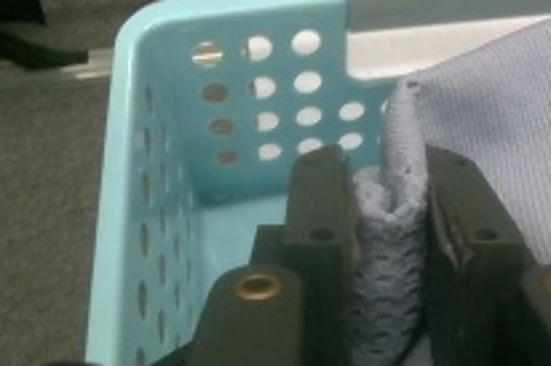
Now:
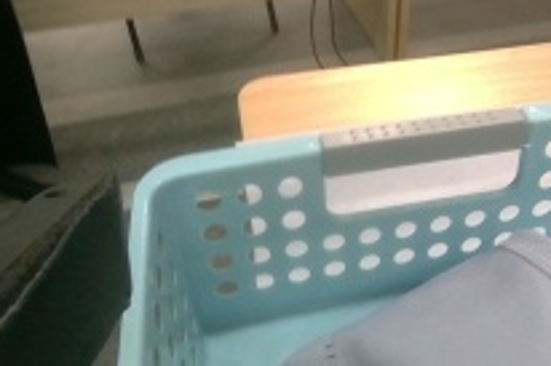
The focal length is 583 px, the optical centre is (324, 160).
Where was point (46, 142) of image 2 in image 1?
out of view
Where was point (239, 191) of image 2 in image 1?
[245, 43]
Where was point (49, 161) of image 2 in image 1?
[37, 20]
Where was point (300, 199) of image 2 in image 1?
[317, 57]
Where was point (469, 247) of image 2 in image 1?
hidden
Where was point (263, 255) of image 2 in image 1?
[270, 121]
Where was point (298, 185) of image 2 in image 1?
[315, 40]
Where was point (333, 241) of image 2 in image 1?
[350, 110]
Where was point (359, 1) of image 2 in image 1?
out of view
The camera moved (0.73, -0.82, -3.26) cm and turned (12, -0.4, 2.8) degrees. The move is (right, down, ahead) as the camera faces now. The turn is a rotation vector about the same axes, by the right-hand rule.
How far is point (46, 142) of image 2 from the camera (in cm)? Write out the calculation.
In image 1: out of view, so can't triangulate
Depth by eye ≈ 112.0 cm
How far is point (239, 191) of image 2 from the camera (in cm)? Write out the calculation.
In image 1: (245, 43)
Lens distortion: small
With the camera's turn undone = (245, 43) rotated by (-12, 0.4, -2.8) degrees = (248, 170)
Parallax in y = 170 - 191 = -21 px
Pixels from centre = 170 - 160 = 10 px
Depth = (focal length * move down - pixels from centre * move ahead) / parallax = (583 * (-0.82) - 10 * (-3.26)) / (-21) = (-478.06 - (-32.6)) / (-21) = -445.46 / (-21) = 21.2 cm
